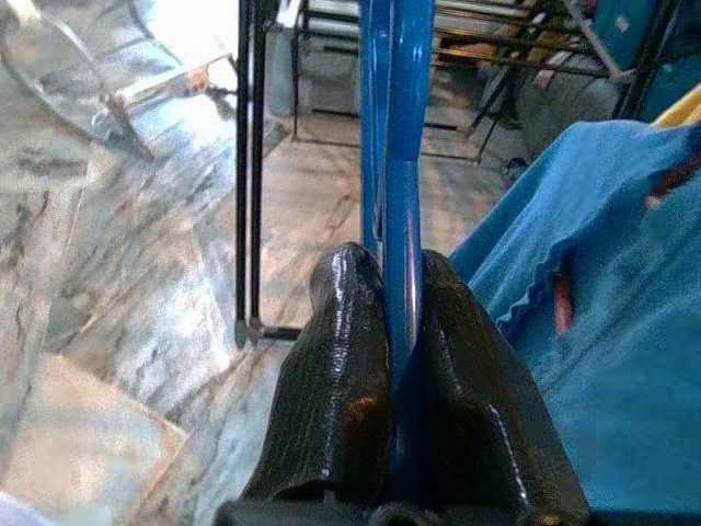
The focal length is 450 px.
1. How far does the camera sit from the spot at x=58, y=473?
Maybe 71.4 centimetres.
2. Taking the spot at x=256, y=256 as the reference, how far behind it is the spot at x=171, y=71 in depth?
I'd say 32.1 centimetres.
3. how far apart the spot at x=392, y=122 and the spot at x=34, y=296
Best guess: 105.4 centimetres.
